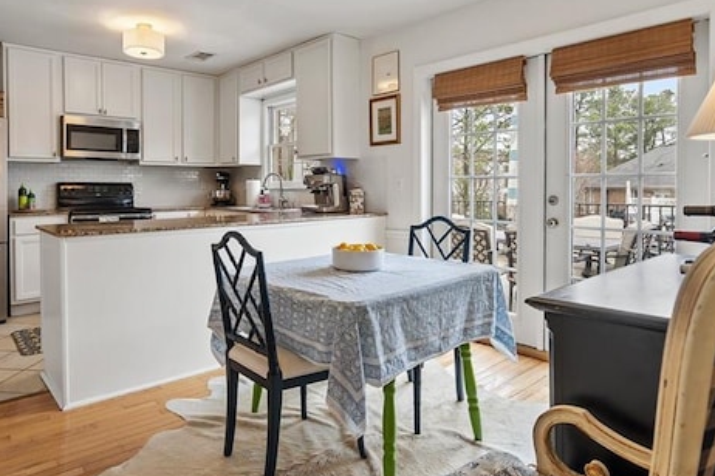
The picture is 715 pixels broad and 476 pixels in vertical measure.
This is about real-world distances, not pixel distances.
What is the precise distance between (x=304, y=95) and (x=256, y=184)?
1417 mm

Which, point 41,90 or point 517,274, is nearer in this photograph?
point 517,274

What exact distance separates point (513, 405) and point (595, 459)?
1648 millimetres

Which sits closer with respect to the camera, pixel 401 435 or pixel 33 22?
pixel 401 435

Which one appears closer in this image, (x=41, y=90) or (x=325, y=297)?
(x=325, y=297)

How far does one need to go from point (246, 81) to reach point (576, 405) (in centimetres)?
458

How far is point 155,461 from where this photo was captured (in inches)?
80.5

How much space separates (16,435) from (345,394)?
1.68 metres

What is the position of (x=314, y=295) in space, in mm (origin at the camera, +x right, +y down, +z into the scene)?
(-155, 204, 1784)

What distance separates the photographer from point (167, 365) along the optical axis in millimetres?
2886

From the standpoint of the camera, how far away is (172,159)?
5.21 metres

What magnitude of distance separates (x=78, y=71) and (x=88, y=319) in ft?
9.97

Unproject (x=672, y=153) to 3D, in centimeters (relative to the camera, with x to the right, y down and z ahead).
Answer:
(168, -46, 282)

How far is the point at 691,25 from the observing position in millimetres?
2579

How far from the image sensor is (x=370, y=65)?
4.13 metres

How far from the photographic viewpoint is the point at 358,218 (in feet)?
12.9

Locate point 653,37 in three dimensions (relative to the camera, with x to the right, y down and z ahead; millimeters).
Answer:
(1530, -1046, 2689)

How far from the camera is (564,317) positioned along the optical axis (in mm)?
1129

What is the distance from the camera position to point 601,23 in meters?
2.86

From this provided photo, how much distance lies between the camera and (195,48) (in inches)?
172

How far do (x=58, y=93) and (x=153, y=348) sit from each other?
9.75 feet

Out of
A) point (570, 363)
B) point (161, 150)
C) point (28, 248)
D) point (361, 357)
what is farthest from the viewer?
point (161, 150)

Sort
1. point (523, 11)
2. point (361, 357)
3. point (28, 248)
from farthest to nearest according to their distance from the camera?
1. point (28, 248)
2. point (523, 11)
3. point (361, 357)
